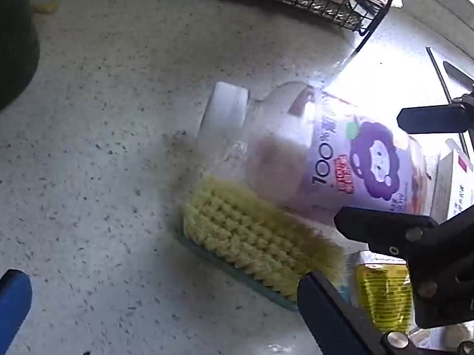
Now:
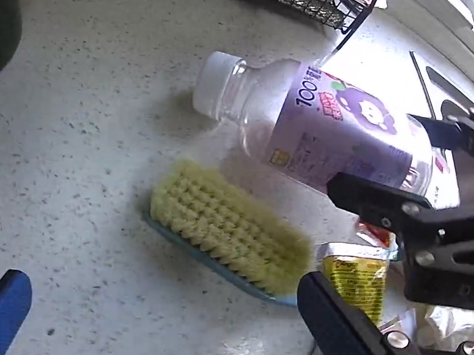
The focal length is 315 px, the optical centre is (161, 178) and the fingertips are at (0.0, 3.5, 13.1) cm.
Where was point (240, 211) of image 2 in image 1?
[272, 227]
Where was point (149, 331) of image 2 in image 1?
[185, 348]
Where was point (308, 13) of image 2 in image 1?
[326, 17]
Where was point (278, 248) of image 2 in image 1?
[309, 261]
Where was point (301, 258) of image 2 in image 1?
[331, 269]
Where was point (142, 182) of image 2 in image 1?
[173, 201]
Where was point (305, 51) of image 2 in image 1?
[325, 55]
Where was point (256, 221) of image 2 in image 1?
[288, 237]
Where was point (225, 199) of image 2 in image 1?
[257, 216]
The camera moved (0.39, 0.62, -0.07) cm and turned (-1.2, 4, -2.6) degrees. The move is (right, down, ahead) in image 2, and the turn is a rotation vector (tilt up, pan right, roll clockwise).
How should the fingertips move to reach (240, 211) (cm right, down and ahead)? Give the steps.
In image 1: (272, 227)
Lens distortion: too large to triangulate
Depth by eye ≈ 14.1 cm
Right of the camera = (x - centre x) · depth / focal length = (240 - 161) · 14.1 / 315 = 3.5 cm
Down from the camera = (y - centre y) · depth / focal length = (211 - 178) · 14.1 / 315 = 1.5 cm
From the fingertips = (right, down, depth) - fingertips = (3.5, 1.5, 14.1) - (0.0, 3.5, 13.1) = (3.5, -2.0, 1.0) cm
Between the fingers? maybe
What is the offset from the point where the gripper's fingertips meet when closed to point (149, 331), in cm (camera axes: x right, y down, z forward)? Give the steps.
In image 1: (185, 348)
Lens distortion: too large to triangulate
Depth by eye ≈ 13.8 cm
Right of the camera ≈ -0.6 cm
Down from the camera ≈ 7.3 cm
From the fingertips = (right, down, depth) - fingertips = (-0.6, 7.3, 13.8) - (0.0, 3.5, 13.1) = (-0.6, 3.8, 0.7) cm
Between the fingers? no
